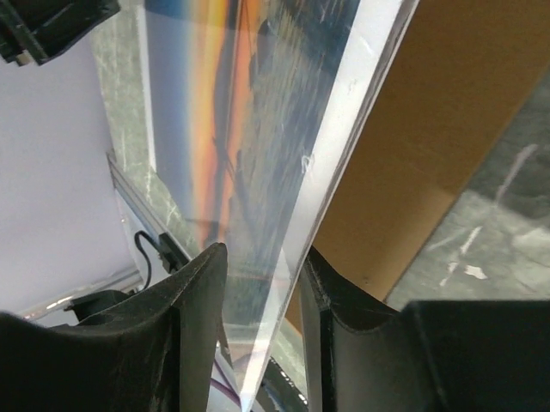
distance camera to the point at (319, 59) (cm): 17.2
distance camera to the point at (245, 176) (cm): 27.8
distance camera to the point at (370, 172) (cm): 19.1
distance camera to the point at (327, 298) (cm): 8.7
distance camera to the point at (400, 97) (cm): 16.2
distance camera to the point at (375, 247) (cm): 20.9
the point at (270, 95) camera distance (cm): 21.7
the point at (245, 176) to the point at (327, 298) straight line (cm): 19.9
